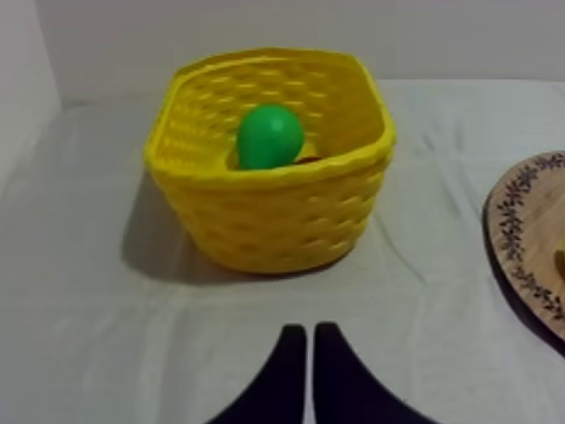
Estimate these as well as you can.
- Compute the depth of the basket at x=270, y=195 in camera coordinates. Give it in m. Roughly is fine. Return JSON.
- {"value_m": 0.31}
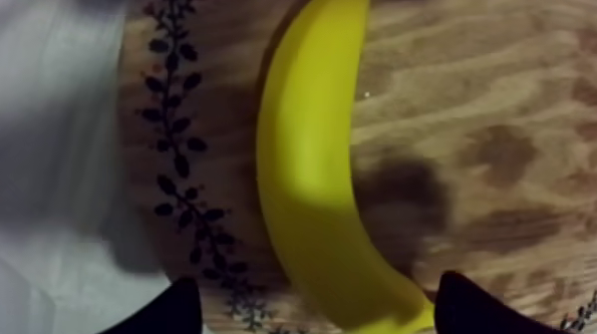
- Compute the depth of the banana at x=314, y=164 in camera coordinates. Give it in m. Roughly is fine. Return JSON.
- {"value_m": 0.14}
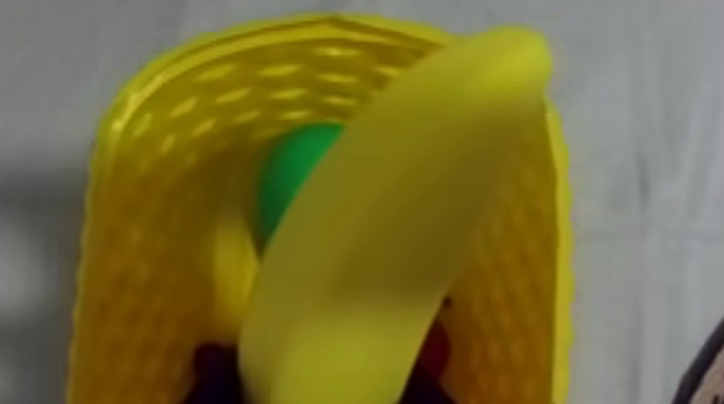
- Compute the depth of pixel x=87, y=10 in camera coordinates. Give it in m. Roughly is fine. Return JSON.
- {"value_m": 0.40}
